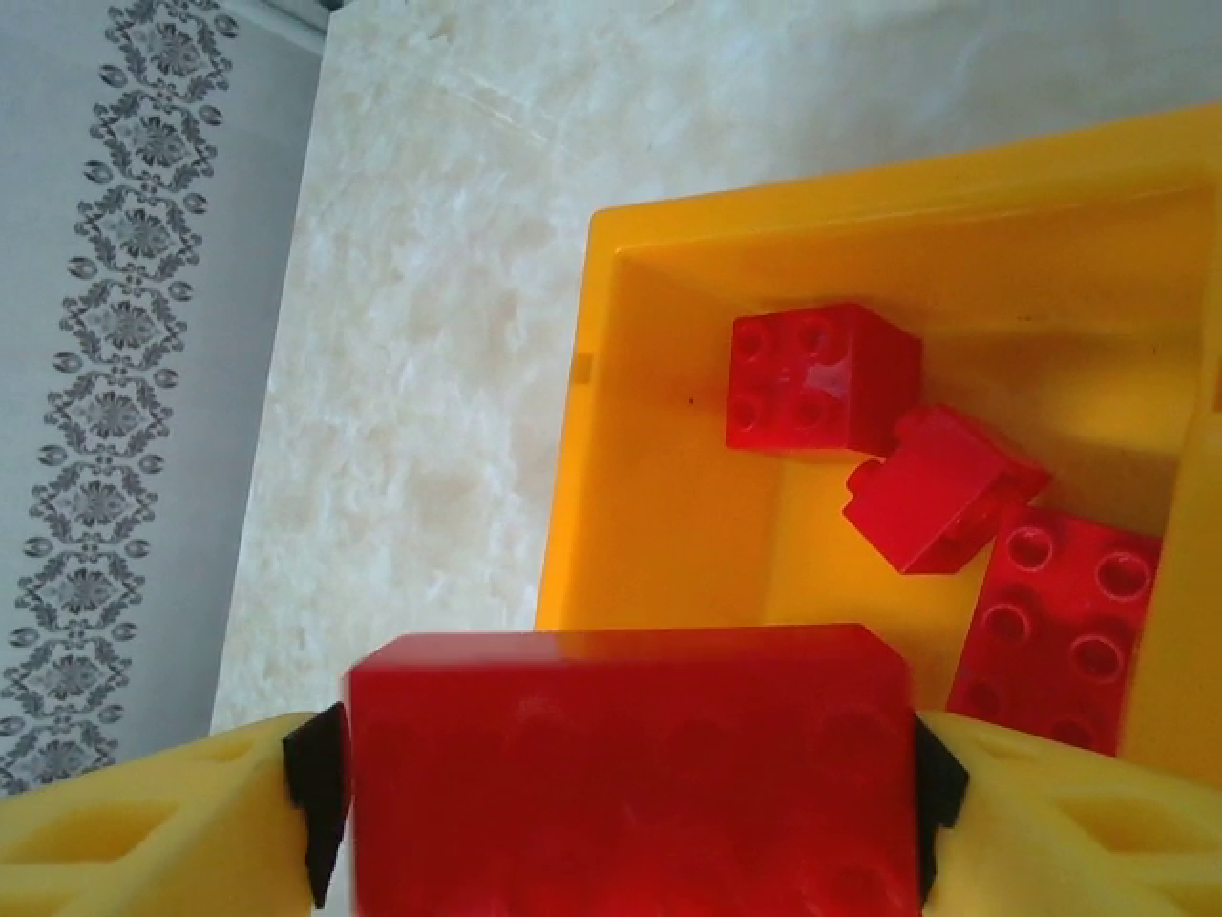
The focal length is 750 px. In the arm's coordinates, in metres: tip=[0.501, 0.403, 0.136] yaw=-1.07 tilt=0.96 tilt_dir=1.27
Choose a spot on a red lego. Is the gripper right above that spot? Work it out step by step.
Red lego: at (631, 765)
Spot straight below the gripper: (616, 750)
Offset right in the picture ≈ 0.011 m
Offset up in the picture ≈ 0.001 m
Picture right, in the arm's axes = (cos(yaw), sin(yaw)) = (cos(-1.07), sin(-1.07)) = (0.480, -0.877)
Picture up, in the arm's axes = (-sin(yaw), cos(yaw)) = (0.877, 0.480)
Move = offset right * picture right + offset up * picture up = 0.011 * (0.480, -0.877) + 0.001 * (0.877, 0.480) = (0.006, -0.009) m
New position = tip + move = (0.501, 0.403) + (0.006, -0.009) = (0.507, 0.394) m
Distance to move = sqrt(0.006^2 + (-0.009)^2) = 0.011 m
Lined up (within 0.02 m)? 0.011 < 0.02, so yes
